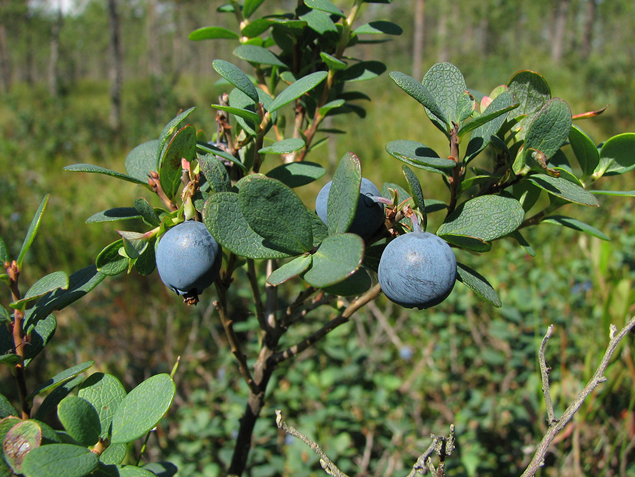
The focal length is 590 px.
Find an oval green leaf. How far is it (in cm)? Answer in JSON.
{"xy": [234, 228], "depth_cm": 6.8}
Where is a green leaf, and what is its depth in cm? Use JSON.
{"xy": [484, 218], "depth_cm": 7.3}
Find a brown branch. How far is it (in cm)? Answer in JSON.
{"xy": [328, 325], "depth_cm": 9.2}
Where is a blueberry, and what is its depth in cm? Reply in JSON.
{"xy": [417, 270], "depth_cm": 6.7}
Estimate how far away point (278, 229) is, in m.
0.067
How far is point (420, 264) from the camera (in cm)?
6.7
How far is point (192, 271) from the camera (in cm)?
7.0
